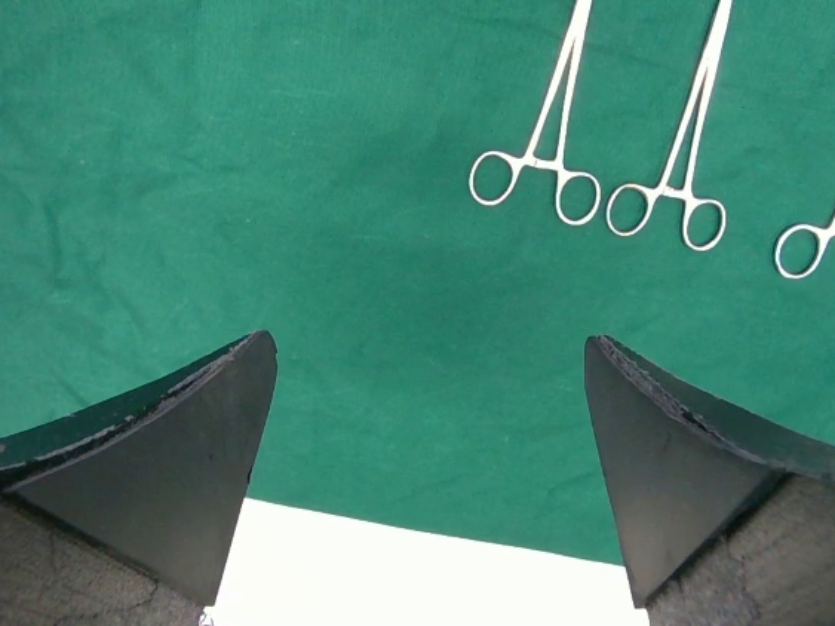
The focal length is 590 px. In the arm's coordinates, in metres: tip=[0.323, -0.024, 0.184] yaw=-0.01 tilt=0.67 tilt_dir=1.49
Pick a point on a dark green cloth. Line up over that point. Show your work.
Dark green cloth: at (241, 111)
Going straight down, the gripper lands at: (428, 242)
Error right in the picture: about -0.094 m
Error up in the picture: about 0.066 m
Picture right, in the arm's axes = (cos(yaw), sin(yaw)) = (cos(-0.01), sin(-0.01)) = (1.000, -0.010)
Picture up, in the arm's axes = (-sin(yaw), cos(yaw)) = (0.010, 1.000)
Move = error right * picture right + error up * picture up = -0.094 * (1.000, -0.010) + 0.066 * (0.010, 1.000) = (-0.093, 0.067) m
Goal = tip + move = (0.323, -0.024) + (-0.093, 0.067) = (0.230, 0.043) m
Length of the move = sqrt((-0.093)^2 + 0.067^2) = 0.115 m
Lined up already (within 0.02 m)? 0.115 >= 0.02, so no
